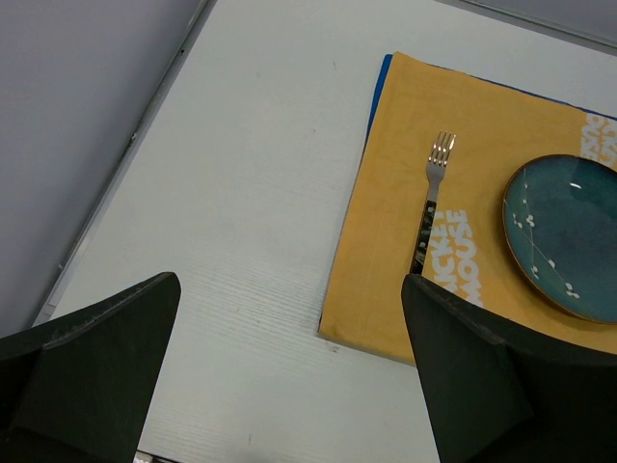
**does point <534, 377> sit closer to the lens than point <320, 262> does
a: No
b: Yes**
b

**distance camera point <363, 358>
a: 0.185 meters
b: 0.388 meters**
b

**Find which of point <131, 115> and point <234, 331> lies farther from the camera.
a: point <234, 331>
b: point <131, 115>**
b

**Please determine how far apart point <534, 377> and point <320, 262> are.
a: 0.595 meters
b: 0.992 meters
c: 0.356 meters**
c

